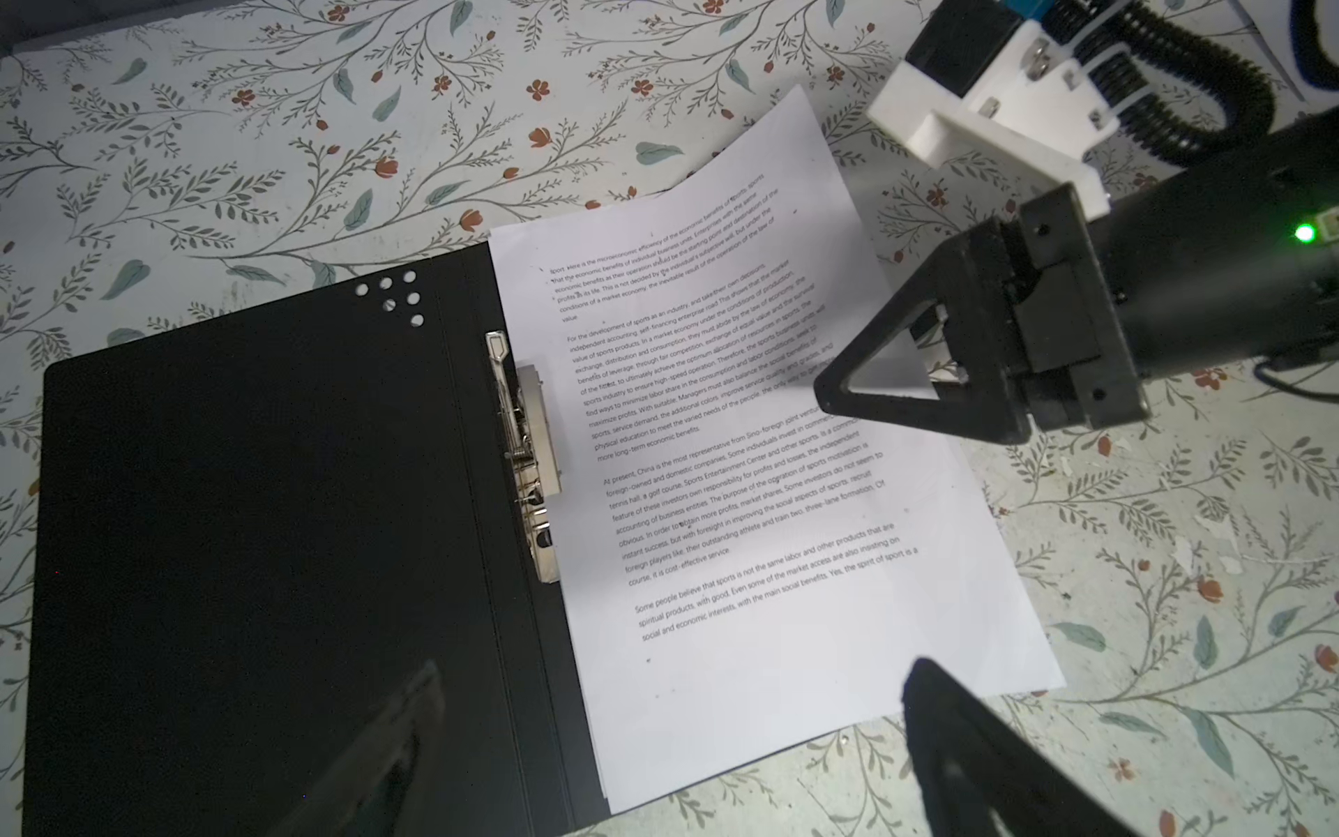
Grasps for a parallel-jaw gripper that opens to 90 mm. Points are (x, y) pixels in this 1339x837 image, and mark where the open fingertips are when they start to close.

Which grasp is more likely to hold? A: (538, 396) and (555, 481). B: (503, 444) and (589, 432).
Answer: B

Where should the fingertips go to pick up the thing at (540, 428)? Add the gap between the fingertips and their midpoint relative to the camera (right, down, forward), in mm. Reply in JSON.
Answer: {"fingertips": [[517, 443], [574, 427]], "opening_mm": 32, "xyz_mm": [-68, 8, 259]}

